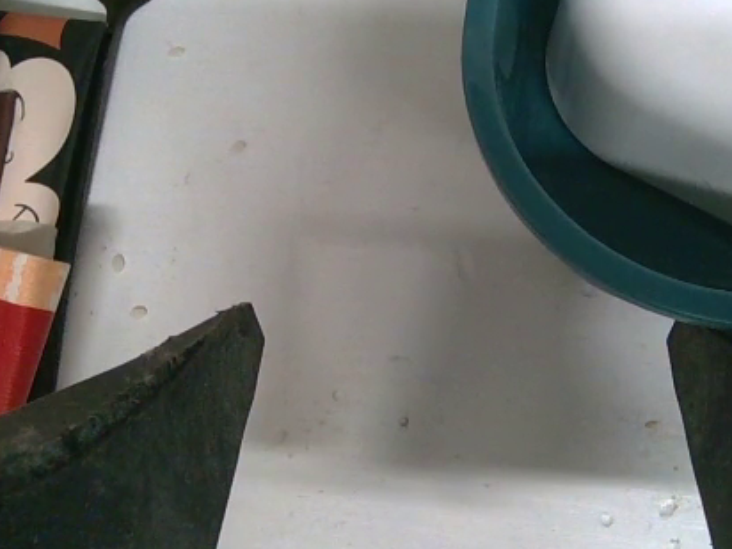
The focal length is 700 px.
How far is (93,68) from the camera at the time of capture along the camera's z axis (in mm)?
206

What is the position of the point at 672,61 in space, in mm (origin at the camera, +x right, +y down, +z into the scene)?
(65, -45, 142)

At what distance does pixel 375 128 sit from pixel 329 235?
0.107ft

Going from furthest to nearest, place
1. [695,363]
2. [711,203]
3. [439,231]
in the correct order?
[439,231], [711,203], [695,363]

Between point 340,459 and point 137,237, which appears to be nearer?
point 340,459

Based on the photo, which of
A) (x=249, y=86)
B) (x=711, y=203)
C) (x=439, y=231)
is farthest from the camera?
(x=249, y=86)

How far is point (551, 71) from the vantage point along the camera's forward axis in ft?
0.580

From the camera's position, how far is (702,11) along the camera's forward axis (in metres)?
0.141

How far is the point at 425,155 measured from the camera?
187 millimetres

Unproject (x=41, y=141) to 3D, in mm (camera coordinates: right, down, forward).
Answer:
(-88, -37, 195)

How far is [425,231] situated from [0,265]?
10.7 centimetres

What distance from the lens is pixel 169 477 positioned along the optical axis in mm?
104

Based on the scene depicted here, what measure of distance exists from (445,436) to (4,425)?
0.108 m

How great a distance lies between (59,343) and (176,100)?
7.6 cm

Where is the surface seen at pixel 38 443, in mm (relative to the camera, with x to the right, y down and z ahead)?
(-35, 18, 77)

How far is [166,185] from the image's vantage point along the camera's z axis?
201 millimetres

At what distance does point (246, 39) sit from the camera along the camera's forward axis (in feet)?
0.676

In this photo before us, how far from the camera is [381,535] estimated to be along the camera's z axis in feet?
0.556

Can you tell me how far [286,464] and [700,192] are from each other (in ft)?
0.397

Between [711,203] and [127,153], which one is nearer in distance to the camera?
[711,203]

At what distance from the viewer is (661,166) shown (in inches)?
6.31

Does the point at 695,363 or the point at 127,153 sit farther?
the point at 127,153

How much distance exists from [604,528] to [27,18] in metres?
0.208
